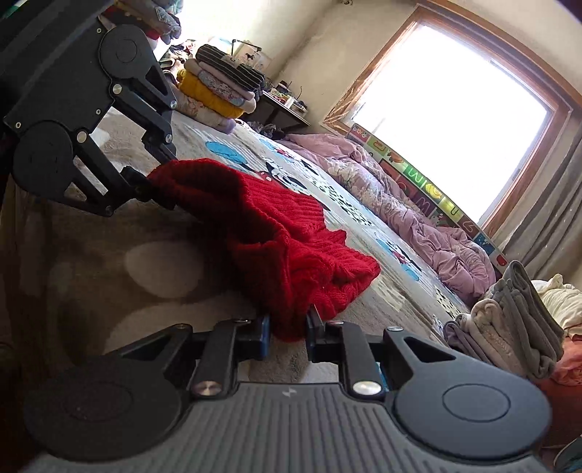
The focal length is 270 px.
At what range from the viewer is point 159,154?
0.196 m

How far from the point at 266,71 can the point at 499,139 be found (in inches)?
82.44

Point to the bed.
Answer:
(364, 233)

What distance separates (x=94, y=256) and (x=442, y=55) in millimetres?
2581

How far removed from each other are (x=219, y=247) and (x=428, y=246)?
58.12 inches

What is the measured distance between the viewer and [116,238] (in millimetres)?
173

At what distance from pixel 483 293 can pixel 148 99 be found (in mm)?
1630

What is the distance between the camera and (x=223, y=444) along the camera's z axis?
40 millimetres

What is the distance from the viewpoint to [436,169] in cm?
173.7

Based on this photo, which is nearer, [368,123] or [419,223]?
[419,223]

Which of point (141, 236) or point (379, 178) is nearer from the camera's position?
point (141, 236)

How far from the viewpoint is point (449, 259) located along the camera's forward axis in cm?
135.2

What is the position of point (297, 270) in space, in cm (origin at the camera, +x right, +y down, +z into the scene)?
(0.6, 1.6, 17.1)

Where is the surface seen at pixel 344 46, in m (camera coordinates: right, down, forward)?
(0.510, -1.781, 1.906)

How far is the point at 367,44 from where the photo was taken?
5.909 feet

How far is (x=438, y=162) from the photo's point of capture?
1.726 m

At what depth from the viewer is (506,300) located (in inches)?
16.61

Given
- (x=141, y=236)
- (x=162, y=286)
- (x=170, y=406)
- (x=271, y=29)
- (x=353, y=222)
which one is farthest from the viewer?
(x=271, y=29)
